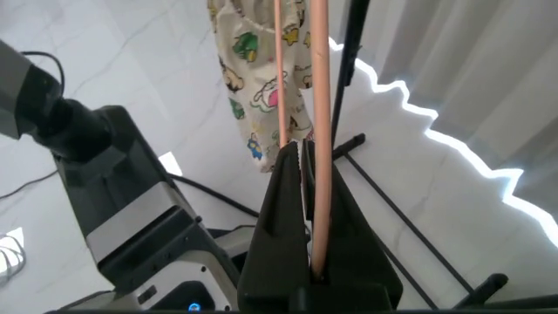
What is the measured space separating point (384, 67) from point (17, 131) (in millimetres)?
1333

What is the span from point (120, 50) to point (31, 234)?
1.046 m

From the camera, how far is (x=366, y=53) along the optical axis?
140.2cm

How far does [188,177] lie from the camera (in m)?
1.217

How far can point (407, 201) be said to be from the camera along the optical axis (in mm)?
1151

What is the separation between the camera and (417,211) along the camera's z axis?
112.5 centimetres

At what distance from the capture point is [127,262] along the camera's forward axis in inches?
15.88

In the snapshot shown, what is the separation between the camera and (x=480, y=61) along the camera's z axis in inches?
37.73

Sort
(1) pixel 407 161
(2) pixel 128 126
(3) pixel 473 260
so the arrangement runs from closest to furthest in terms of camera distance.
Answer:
(2) pixel 128 126
(3) pixel 473 260
(1) pixel 407 161

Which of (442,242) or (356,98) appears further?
(356,98)

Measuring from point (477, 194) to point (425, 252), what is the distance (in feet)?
1.096

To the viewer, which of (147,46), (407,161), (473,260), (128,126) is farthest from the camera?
(147,46)

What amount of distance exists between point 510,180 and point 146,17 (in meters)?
2.070

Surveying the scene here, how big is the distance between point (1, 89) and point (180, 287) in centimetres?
32.8

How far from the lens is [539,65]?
0.832 m

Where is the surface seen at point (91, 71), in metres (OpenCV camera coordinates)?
(-1.031, -0.475, 1.534)

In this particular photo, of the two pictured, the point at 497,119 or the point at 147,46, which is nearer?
the point at 497,119

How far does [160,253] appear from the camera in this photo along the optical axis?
1.348ft

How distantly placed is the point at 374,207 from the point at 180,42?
1375mm

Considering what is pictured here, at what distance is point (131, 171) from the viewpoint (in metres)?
0.443

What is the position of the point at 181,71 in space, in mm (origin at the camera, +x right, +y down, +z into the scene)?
(-529, -474, 1534)

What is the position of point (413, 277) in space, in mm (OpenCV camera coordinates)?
(490, 435, 1016)

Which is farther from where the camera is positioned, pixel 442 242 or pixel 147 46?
pixel 147 46
